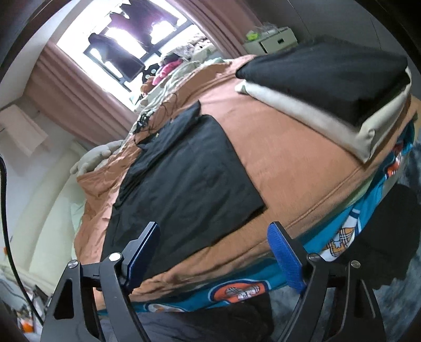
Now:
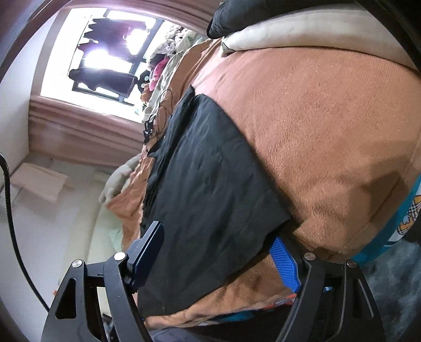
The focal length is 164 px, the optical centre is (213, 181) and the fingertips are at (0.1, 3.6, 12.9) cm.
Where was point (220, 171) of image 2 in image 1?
[221, 177]
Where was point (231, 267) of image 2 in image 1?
[220, 232]
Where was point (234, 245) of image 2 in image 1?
[225, 219]
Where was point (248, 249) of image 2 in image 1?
[237, 220]
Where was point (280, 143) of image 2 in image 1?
[261, 171]
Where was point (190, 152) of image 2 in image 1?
[194, 157]
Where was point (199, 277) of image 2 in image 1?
[189, 241]
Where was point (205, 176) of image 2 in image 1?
[208, 177]
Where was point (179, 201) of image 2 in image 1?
[175, 192]
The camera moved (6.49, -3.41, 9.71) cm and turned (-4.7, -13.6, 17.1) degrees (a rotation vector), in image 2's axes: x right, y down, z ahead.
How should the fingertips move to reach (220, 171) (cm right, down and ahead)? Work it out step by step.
Match in image 1: (221, 177)
Lens distortion: small
Corrected for the turn = (221, 177) rotated by (4.7, 13.6, -17.1) degrees = (257, 155)
Disparity in x = 257 - 220 = 37 px
Pixels from centre = 257 - 213 = 44 px
Depth = (focal length · move right - pixels from centre · move ahead) / disparity = (164 · 6.49 - 44 · 9.71) / 37 = (1064.36 - 427.24) / 37 = 637.12 / 37 = 17.2 cm
Right of the camera = (x - centre x) · depth / focal length = (220 - 213) · 17.2 / 164 = 0.7 cm
Down from the camera = (y - centre y) · depth / focal length = (171 - 181) · 17.2 / 164 = -1.0 cm
Offset = (right, down, depth) - fingertips = (0.7, -1.0, 17.2) - (0.1, 3.6, 12.9) = (0.6, -4.6, 4.3) cm
Between the fingers? no
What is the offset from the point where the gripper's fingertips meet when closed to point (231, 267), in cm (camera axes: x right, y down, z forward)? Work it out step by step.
Match in image 1: (220, 232)
Lens distortion: too large to triangulate
Depth ≈ 12.2 cm
Right of the camera ≈ 1.5 cm
Down from the camera ≈ 7.2 cm
Offset = (right, down, depth) - fingertips = (1.5, 7.2, 12.2) - (0.1, 3.6, 12.9) = (1.4, 3.6, -0.7) cm
Between the fingers? no
